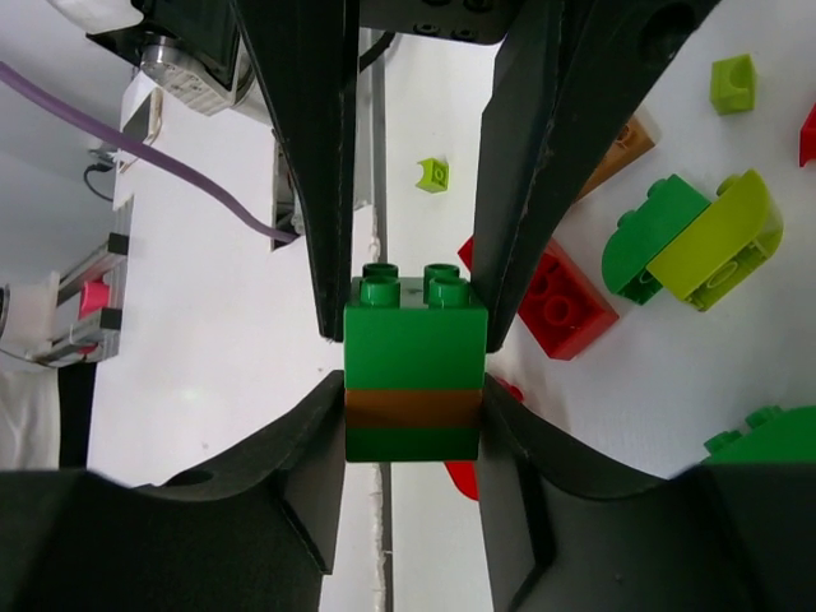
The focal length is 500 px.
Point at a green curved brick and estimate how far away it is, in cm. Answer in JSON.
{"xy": [647, 228], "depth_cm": 19.2}
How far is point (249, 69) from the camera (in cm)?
32.4
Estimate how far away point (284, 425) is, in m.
0.10
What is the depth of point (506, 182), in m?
0.10
